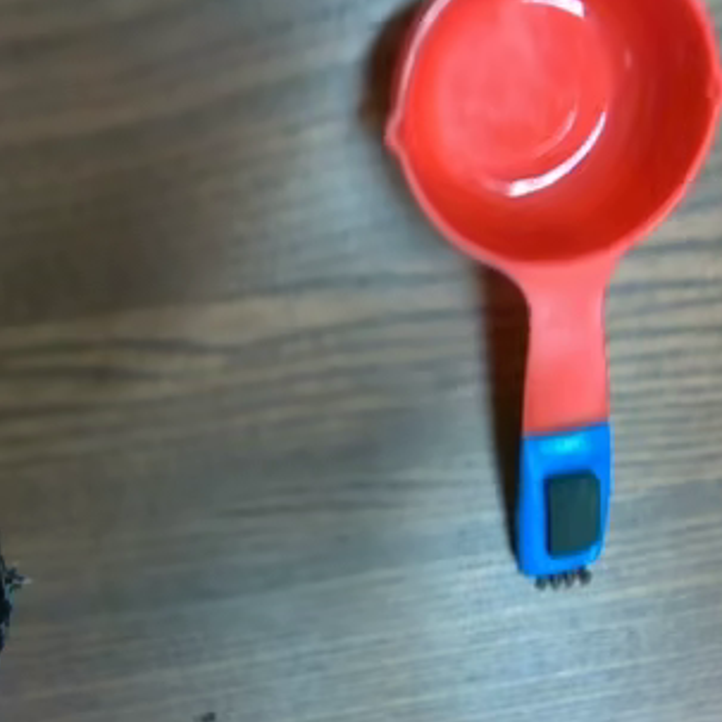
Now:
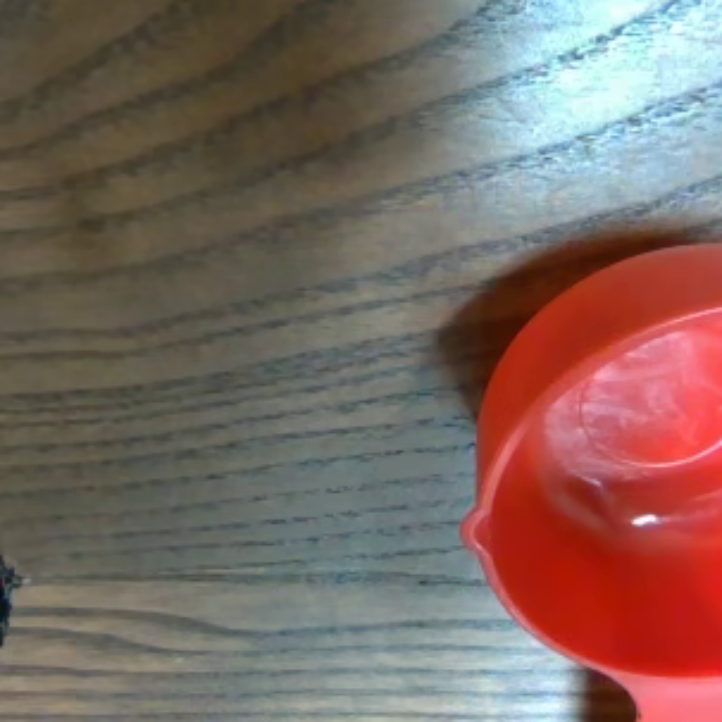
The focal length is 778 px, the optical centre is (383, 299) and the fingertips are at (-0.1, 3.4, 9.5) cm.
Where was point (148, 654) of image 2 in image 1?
[140, 381]
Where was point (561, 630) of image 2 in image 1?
[469, 234]
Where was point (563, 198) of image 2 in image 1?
out of view
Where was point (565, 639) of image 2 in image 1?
[470, 235]
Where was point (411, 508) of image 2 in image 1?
[348, 214]
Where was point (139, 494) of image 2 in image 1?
[130, 226]
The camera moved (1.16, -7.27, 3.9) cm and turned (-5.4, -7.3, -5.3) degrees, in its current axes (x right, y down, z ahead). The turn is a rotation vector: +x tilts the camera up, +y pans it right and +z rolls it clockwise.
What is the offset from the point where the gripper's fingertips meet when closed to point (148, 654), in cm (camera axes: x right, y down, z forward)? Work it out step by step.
In image 1: (140, 381)
Lens distortion: small
Corrected for the turn = (140, 381) rotated by (5.4, 7.3, 5.3) degrees = (243, 289)
Parallax in y = 289 - 654 = -365 px
Pixels from centre = 289 - 299 = -10 px
Depth = (focal length × move down - pixels from centre × move ahead) / parallax = (778 × (-7.27) - (-10) × 3.9) / (-365) = (-5656.06 - (-39)) / (-365) = -5617.06 / (-365) = 15.4 cm
Right of the camera = (x - centre x) × depth / focal length = (148 - 383) × 15.4 / 778 = -4.7 cm
Down from the camera = (y - centre y) × depth / focal length = (654 - 299) × 15.4 / 778 = 7.0 cm
From the fingertips = (right, down, depth) - fingertips = (-4.7, 7.0, 15.4) - (-0.1, 3.4, 9.5) = (-4.6, 3.6, 5.9) cm
Between the fingers? no
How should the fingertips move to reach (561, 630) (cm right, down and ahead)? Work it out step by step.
In image 1: (469, 234)
Lens distortion: small
Corrected for the turn = (469, 234) rotated by (5.4, 7.3, 5.3) degrees = (582, 170)
Parallax in y = 170 - 630 = -460 px
Pixels from centre = 170 - 299 = -129 px
Depth = (focal length × move down - pixels from centre × move ahead) / parallax = (778 × (-7.27) - (-129) × 3.9) / (-460) = (-5656.06 - (-503.1)) / (-460) = -5152.96 / (-460) = 11.2 cm
Right of the camera = (x - centre x) × depth / focal length = (561 - 383) × 11.2 / 778 = 2.6 cm
Down from the camera = (y - centre y) × depth / focal length = (630 - 299) × 11.2 / 778 = 4.8 cm
From the fingertips = (right, down, depth) - fingertips = (2.6, 4.8, 11.2) - (-0.1, 3.4, 9.5) = (2.7, 1.4, 1.7) cm
Between the fingers? no
